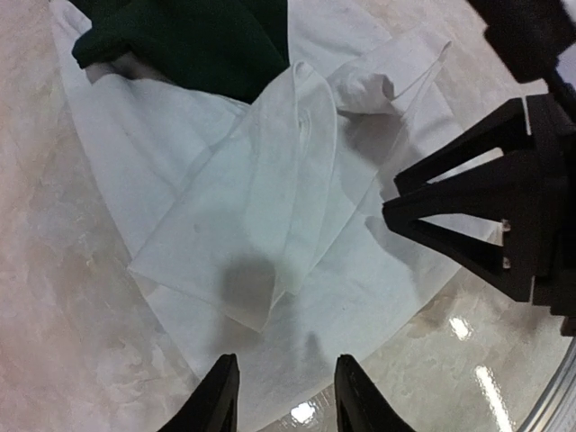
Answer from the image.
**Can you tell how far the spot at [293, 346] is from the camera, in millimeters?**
Estimated at 161 millimeters.

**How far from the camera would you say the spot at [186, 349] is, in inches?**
The spot at [186, 349] sits about 6.2 inches away.

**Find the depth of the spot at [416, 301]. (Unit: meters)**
0.180 meters, roughly.

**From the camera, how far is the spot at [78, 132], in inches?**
It's roughly 6.5 inches from the lens.

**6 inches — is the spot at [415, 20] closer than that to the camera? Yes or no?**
No

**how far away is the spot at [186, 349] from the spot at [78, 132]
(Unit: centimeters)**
That's roughly 15.3 centimeters.

